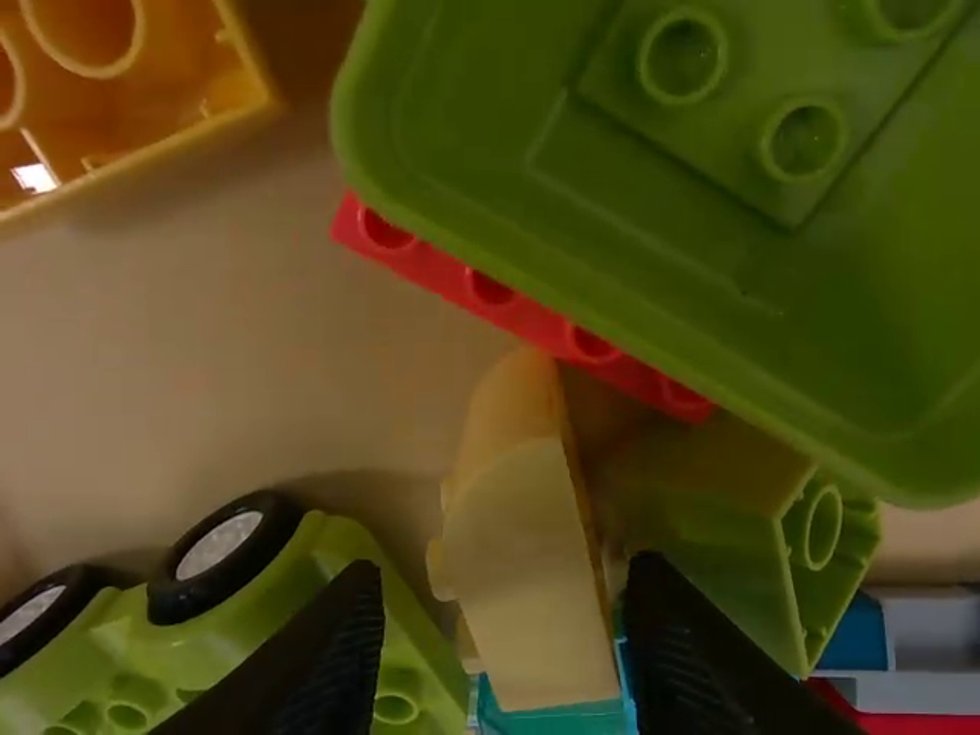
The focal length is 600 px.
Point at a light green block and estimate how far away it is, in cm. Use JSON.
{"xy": [720, 536], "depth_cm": 8.4}
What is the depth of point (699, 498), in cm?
8.5
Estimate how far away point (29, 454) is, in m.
0.12
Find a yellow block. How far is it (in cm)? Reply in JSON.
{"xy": [529, 599], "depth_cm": 8.5}
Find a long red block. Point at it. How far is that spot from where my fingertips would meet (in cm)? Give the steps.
Where the fingertips would meet: at (506, 590), depth ≈ 9.5 cm
Long red block: at (498, 307), depth ≈ 8.2 cm
Forward = object depth − fingertip depth = 8.2 − 9.5 = -1.3 cm
Right of the fingertips ≈ -0.1 cm
Down from the fingertips ≈ -4.4 cm
Straight-line distance = √(forward² + right² + down²) = √((-1.3)² + (-0.1)² + (-4.4)²) = 4.6 cm
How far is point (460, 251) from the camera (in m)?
0.05
